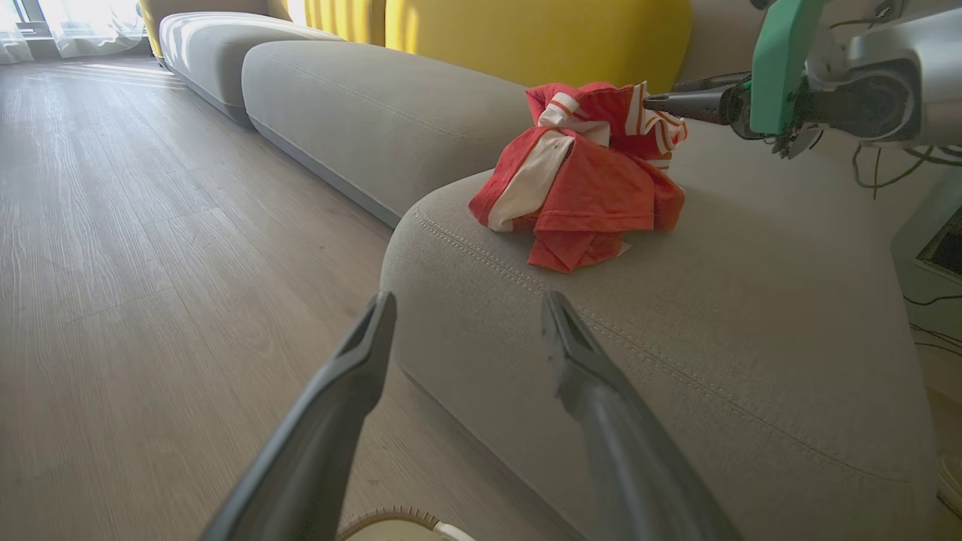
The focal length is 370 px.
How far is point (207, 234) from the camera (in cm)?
91.5
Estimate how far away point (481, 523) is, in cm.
47.9
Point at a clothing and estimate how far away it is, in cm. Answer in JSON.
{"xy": [586, 173], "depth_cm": 33.1}
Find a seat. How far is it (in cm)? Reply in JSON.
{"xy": [714, 300], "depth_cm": 33.8}
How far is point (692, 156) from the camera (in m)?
0.69
